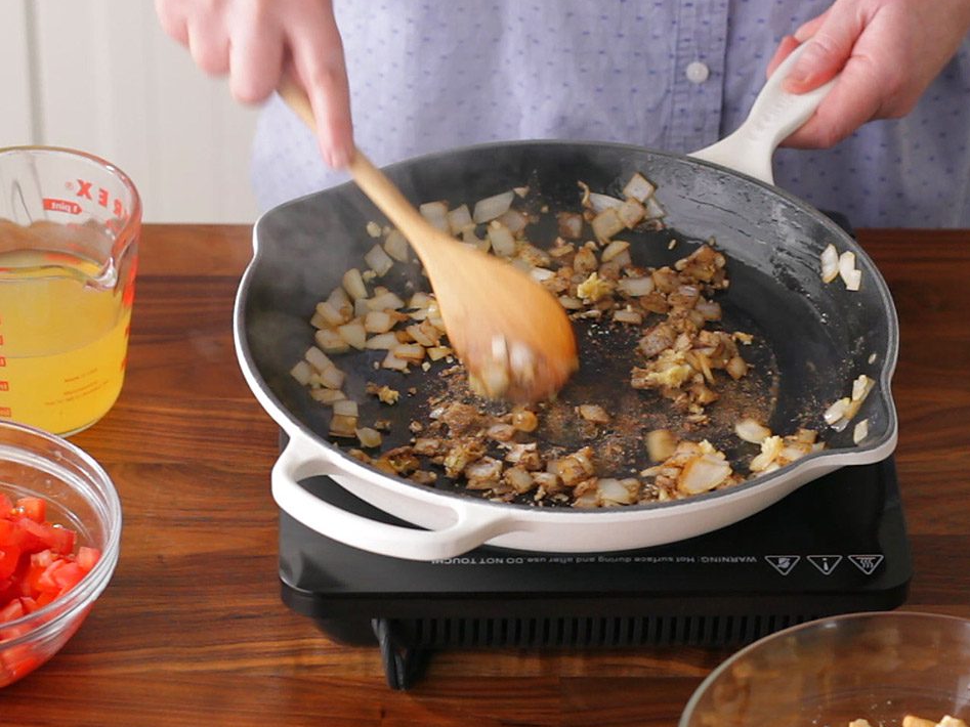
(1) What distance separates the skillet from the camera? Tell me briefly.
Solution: About 1213 mm.
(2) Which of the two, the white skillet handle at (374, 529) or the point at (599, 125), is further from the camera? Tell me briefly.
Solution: The point at (599, 125) is further away.
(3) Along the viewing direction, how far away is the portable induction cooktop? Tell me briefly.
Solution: 1022 mm or so.
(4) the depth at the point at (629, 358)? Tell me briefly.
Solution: Roughly 1157 mm from the viewpoint.
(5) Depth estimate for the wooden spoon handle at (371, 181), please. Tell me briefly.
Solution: I'd say 1094 mm.
